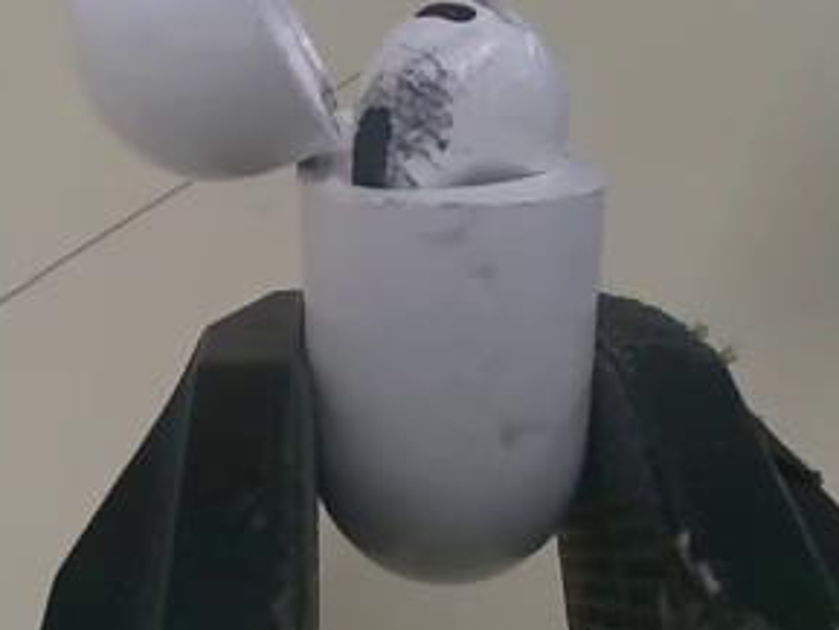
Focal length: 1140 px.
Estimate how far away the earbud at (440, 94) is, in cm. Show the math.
Real span ≈ 1.3 cm
Edge pixels: (364, 94), (564, 94)
Apparent span = 564 - 364 = 200 px
Distance = focal length × real span / apparent span = 1140 × 1.3 / 200 = 7.4 cm
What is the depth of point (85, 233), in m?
0.291
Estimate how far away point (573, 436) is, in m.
0.077
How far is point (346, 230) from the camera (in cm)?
7.3
